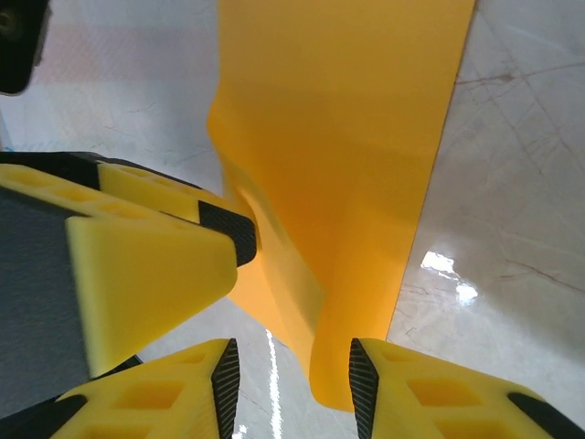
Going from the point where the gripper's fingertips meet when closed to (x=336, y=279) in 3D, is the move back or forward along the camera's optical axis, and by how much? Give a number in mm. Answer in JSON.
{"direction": "forward", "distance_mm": 42}

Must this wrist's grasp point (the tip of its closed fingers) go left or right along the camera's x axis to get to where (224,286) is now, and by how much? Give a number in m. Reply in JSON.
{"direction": "left", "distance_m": 0.019}

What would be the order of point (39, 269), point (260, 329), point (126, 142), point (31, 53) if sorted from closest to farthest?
1. point (39, 269)
2. point (31, 53)
3. point (260, 329)
4. point (126, 142)

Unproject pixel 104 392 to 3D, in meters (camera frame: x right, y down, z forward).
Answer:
(-0.033, 0.031, 0.064)

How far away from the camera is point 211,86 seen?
153 millimetres

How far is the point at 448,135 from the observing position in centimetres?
9.2

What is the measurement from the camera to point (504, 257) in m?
0.091

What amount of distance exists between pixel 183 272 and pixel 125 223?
0.060 feet

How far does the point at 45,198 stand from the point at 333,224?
8.6 centimetres

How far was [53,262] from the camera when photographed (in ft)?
0.240

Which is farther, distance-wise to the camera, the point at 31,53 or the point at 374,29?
the point at 31,53

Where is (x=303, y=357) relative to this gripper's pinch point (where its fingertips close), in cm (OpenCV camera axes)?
(0.6, 2.8, 7.3)

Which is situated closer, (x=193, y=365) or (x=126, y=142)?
(x=193, y=365)

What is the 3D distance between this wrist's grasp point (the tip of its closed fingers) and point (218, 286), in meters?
0.027

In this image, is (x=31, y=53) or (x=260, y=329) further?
(x=260, y=329)

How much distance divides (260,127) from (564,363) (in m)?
0.119

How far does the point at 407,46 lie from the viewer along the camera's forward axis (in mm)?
92

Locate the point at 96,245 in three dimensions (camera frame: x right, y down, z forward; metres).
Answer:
(-0.039, 0.005, 0.073)

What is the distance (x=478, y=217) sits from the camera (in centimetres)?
9.3

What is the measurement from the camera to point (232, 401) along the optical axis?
0.283 ft

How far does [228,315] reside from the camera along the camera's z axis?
0.684ft

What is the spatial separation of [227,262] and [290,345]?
0.296 ft

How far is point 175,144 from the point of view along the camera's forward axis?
190mm

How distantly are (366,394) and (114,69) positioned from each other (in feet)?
0.731

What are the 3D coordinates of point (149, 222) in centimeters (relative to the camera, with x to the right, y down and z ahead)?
(-3.3, 0.0, 8.5)

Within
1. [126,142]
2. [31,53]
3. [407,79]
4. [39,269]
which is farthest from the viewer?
[126,142]

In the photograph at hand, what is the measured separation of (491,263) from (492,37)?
2.16 inches
